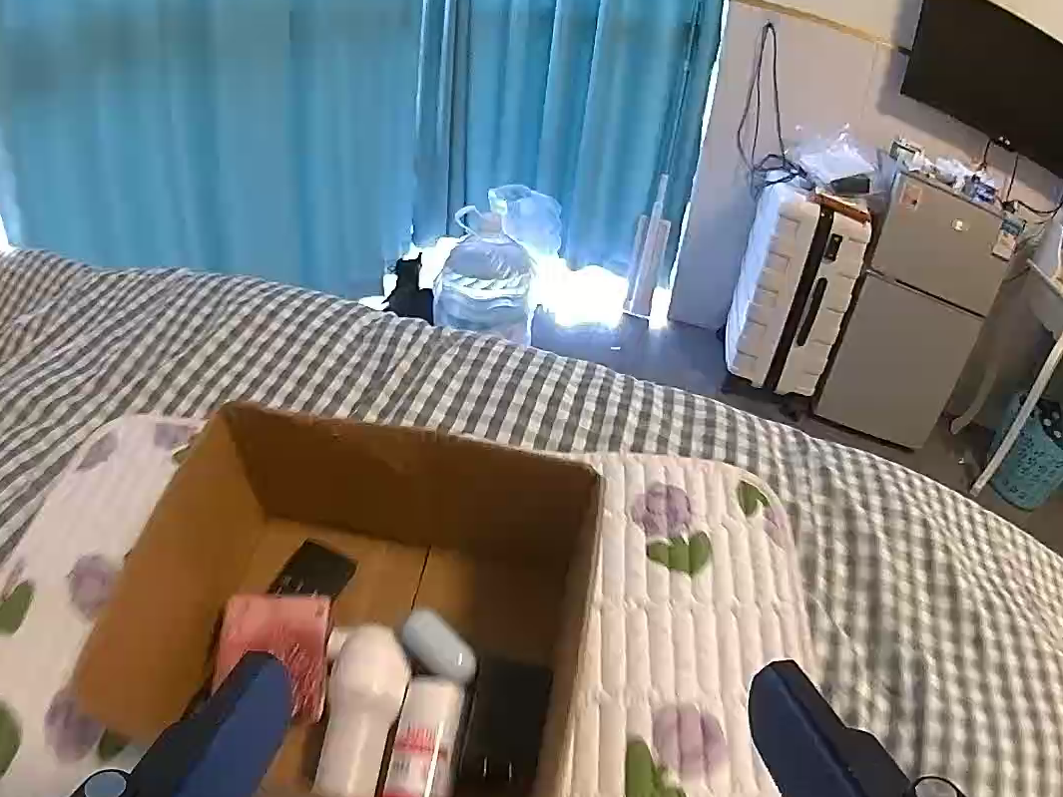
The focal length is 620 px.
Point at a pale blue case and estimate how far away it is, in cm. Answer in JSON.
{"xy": [439, 643], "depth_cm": 30.5}
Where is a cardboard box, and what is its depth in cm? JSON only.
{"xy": [175, 559], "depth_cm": 28.3}
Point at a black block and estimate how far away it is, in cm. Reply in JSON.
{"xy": [509, 733], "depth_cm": 28.7}
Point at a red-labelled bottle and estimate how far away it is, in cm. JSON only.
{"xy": [424, 743], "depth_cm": 27.7}
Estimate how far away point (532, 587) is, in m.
0.368
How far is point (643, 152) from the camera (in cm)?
172.9
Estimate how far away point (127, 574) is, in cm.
24.2
